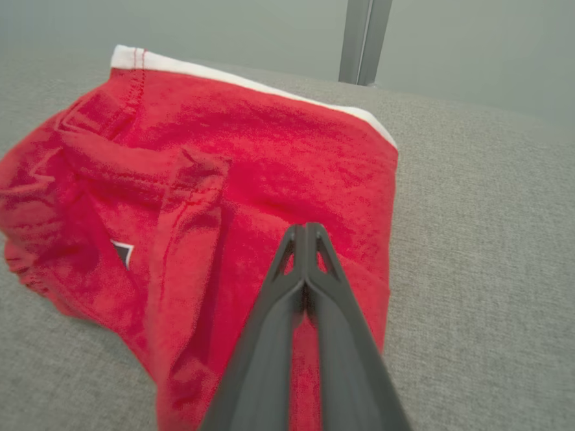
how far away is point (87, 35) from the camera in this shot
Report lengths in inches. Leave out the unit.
26.6
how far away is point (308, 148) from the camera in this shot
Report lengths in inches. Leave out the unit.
5.5
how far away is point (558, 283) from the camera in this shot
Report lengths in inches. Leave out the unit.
6.4
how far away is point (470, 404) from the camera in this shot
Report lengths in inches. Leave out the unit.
5.0
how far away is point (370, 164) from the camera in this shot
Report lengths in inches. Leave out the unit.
5.4
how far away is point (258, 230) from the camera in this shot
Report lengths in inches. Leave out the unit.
4.8
